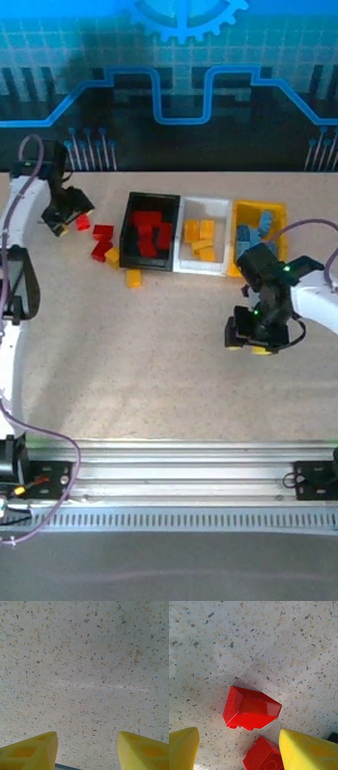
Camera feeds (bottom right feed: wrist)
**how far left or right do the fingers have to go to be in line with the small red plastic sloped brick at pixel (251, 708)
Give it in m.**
Right: 0.009 meters

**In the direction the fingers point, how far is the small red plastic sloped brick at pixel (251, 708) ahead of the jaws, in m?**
0.011 meters

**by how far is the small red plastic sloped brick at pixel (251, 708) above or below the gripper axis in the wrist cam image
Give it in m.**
Up: 0.014 meters

